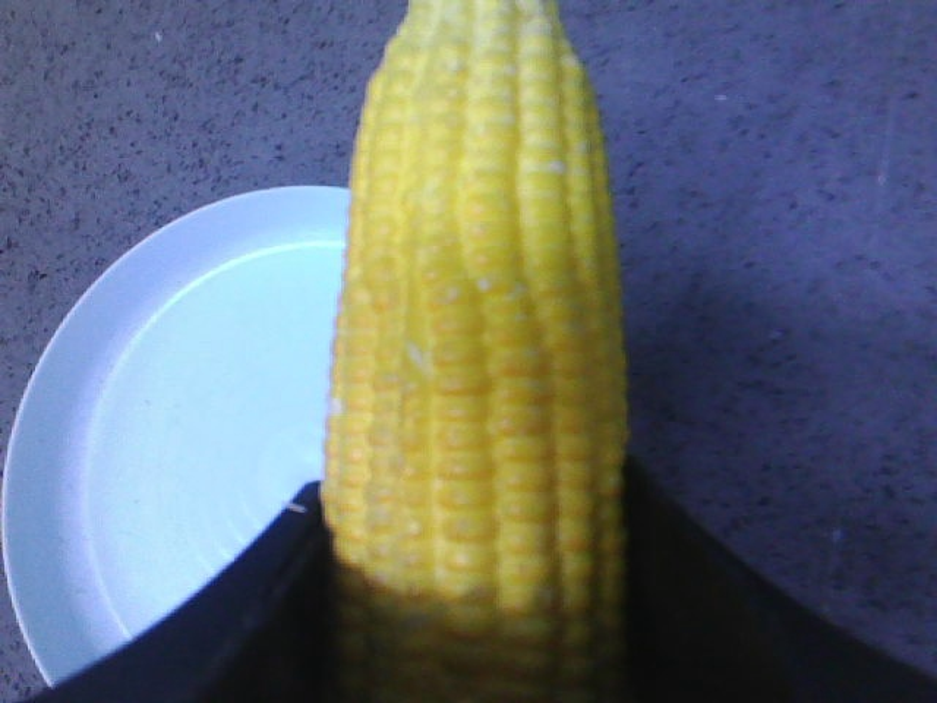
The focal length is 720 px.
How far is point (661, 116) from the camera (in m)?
0.251
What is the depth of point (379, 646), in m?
0.090
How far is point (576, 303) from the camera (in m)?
0.098
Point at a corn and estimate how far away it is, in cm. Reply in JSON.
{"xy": [476, 443], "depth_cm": 8.9}
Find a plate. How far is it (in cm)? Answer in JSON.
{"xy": [170, 418], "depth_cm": 24.8}
